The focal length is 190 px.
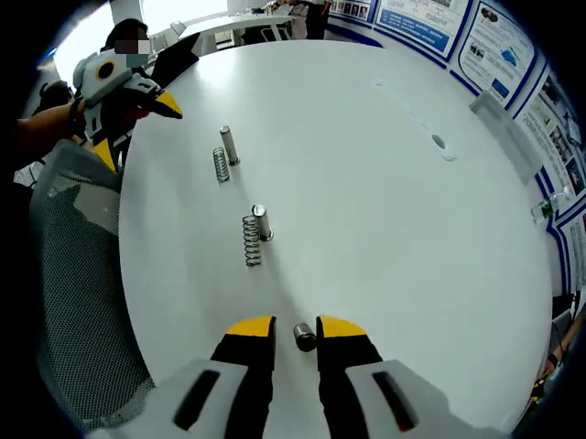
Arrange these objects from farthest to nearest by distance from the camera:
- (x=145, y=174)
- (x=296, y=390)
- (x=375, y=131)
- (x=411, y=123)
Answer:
(x=411, y=123) → (x=375, y=131) → (x=145, y=174) → (x=296, y=390)

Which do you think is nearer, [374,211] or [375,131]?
[374,211]

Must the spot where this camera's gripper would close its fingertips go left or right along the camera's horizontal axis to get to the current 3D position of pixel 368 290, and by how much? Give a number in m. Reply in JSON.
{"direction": "right", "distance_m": 0.071}

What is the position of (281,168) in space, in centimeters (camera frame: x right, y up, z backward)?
(-1.9, 7.2, -23.3)

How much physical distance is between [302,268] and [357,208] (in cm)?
9.6

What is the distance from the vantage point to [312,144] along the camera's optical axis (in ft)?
0.83

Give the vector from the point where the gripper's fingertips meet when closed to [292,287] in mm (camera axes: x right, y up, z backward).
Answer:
(-8, 2, -56)

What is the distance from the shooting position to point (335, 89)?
32.5 centimetres

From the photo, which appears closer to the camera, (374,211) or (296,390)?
(296,390)

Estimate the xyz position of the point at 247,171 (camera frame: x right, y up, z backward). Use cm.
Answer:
(-6.1, 6.8, -22.9)

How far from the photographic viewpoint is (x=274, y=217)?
0.21 metres

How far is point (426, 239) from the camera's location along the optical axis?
0.688 feet

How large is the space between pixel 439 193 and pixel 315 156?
0.20 meters

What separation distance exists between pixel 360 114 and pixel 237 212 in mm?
272

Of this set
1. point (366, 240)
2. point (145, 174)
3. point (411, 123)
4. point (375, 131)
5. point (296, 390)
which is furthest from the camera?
point (411, 123)

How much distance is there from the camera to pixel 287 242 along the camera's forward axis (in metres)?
0.20

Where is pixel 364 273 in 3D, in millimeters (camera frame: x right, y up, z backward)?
(72, -50, -190)

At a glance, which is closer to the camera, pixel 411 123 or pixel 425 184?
pixel 425 184

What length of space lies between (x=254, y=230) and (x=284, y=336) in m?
0.11

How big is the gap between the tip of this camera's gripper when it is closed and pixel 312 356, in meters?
0.07

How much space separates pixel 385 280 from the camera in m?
0.19

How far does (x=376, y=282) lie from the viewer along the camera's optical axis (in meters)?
0.19

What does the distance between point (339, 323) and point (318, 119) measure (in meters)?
0.29

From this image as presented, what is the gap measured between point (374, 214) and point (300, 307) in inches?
5.34

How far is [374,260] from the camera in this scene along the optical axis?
0.20m

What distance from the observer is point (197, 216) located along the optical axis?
0.20m

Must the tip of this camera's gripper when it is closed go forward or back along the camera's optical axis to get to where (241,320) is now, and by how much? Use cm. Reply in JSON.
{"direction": "forward", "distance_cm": 4.1}
